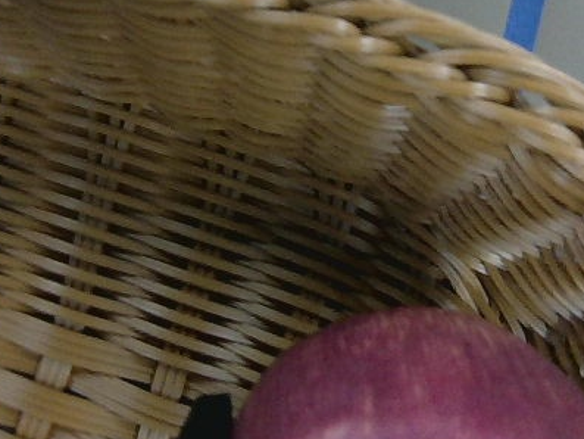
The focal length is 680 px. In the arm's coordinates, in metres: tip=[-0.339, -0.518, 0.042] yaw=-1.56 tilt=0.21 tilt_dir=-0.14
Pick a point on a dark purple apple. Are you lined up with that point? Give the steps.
Dark purple apple: at (411, 413)
Where the gripper would land: (407, 416)
Offset right in the picture: about -0.004 m
Offset up in the picture: about 0.013 m
Picture right, in the arm's axes = (cos(yaw), sin(yaw)) = (cos(-1.56), sin(-1.56)) = (0.011, -1.000)
Picture up, in the arm's axes = (-sin(yaw), cos(yaw)) = (1.000, 0.011)
Move = offset right * picture right + offset up * picture up = -0.004 * (0.011, -1.000) + 0.013 * (1.000, 0.011) = (0.013, 0.004) m
Goal = tip + move = (-0.339, -0.518) + (0.013, 0.004) = (-0.326, -0.514) m
Distance to move = sqrt(0.013^2 + 0.004^2) = 0.014 m
Lined up (within 0.02 m)? 0.014 < 0.02, so yes
